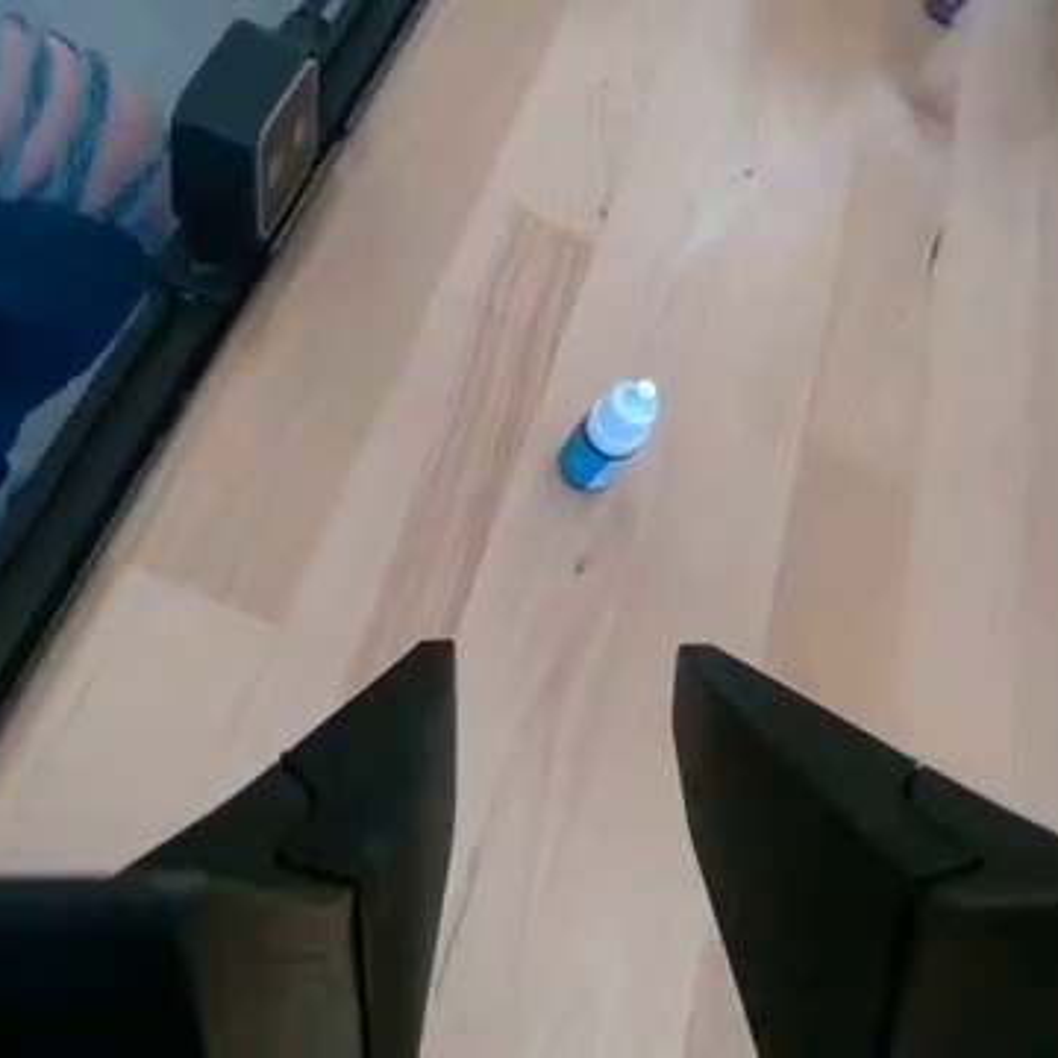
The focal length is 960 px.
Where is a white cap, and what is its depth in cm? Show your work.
Pixel: (624, 412)
Edge pixels: (595, 445), (654, 387)
Size in the image = √((654 − 595)² + (445 − 387)²) = 83 px
Actual size ≈ 2.4 cm
Distance from the camera = focal length × actual size ÷ size in the image = 960 × 2.4 ÷ 83 = 27.8 cm
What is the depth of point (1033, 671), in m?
0.33
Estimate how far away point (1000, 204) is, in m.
0.43
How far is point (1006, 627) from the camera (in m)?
0.33
